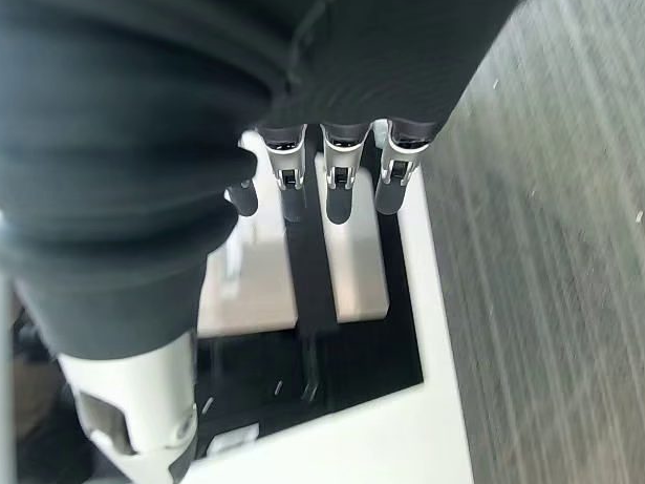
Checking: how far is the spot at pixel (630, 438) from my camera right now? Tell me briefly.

About 18.7 inches from the camera.

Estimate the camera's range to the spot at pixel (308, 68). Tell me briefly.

Roughly 2.6 inches from the viewpoint.

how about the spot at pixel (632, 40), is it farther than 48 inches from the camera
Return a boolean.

false

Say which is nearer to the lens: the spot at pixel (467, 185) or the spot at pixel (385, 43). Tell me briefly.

The spot at pixel (385, 43), I think.

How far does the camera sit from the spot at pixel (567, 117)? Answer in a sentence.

I'd estimate 23.2 inches.

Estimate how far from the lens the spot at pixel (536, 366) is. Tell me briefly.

22.7 inches.

